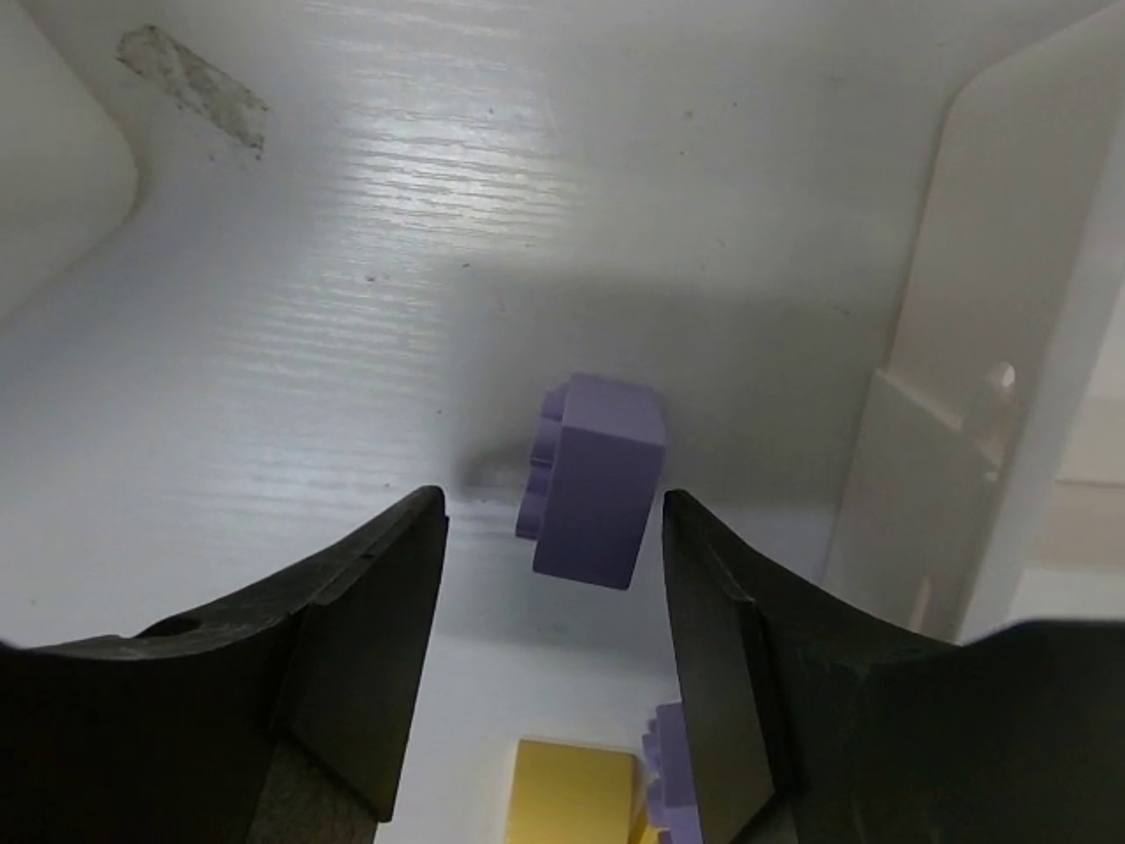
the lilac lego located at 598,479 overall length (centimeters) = 4.2
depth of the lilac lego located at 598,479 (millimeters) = 124
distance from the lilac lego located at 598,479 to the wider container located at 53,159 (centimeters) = 11.9
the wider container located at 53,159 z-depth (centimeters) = 12.9
